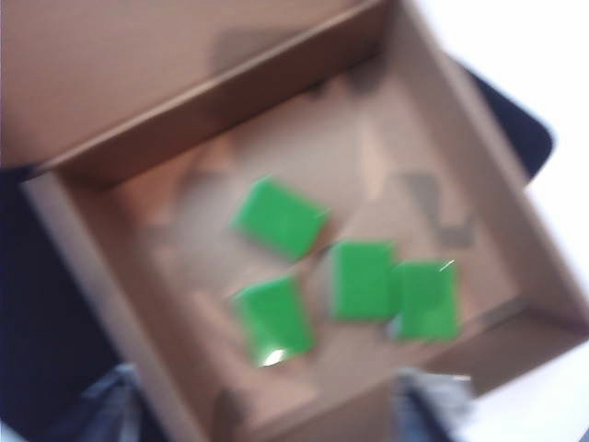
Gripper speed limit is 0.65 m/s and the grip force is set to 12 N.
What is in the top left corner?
It looks like a brown cardboard flap or lid.
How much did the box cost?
I can't tell the box's price from the photo.
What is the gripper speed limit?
0.65 m/s
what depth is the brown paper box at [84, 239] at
approx. 19.5 centimetres
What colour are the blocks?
The blocks are green.
